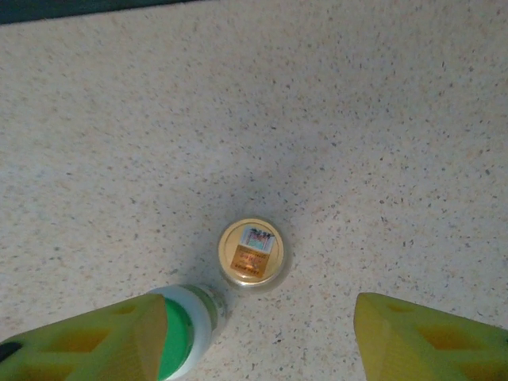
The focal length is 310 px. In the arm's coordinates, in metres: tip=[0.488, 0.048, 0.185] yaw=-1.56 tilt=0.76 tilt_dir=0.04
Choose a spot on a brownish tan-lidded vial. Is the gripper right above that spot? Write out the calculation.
Brownish tan-lidded vial: pixel (252, 252)
Where the gripper would land: (266, 296)
Offset right in the image ≈ -0.006 m
Offset up in the image ≈ 0.025 m
Image right, in the arm's axes = (cos(yaw), sin(yaw)) = (cos(-1.56), sin(-1.56)) = (0.011, -1.000)
Image up, in the arm's axes = (-sin(yaw), cos(yaw)) = (1.000, 0.011)
Move = offset right × image right + offset up × image up = -0.006 × (0.011, -1.000) + 0.025 × (1.000, 0.011) = (0.025, 0.006) m
Goal = tip + move = (0.488, 0.048) + (0.025, 0.006) = (0.513, 0.054) m
Length of the move = √(0.025² + 0.006²) = 0.026 m
Lined up (within 0.02 m)? 0.026 ≥ 0.02, so no
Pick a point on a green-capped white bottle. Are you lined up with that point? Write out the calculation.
Green-capped white bottle: pixel (184, 337)
Where the gripper would land: (266, 296)
Offset right in the image ≈ -0.039 m
Offset up in the image ≈ -0.018 m
Image right, in the arm's axes = (cos(yaw), sin(yaw)) = (cos(-1.56), sin(-1.56)) = (0.011, -1.000)
Image up, in the arm's axes = (-sin(yaw), cos(yaw)) = (1.000, 0.011)
Move = offset right × image right + offset up × image up = -0.039 × (0.011, -1.000) + (-0.018) × (1.000, 0.011) = (-0.018, 0.039) m
Goal = tip + move = (0.488, 0.048) + (-0.018, 0.039) = (0.470, 0.087) m
Length of the move = √((-0.018)² + 0.039²) = 0.043 m
Lined up (within 0.02 m)? 0.043 ≥ 0.02, so no
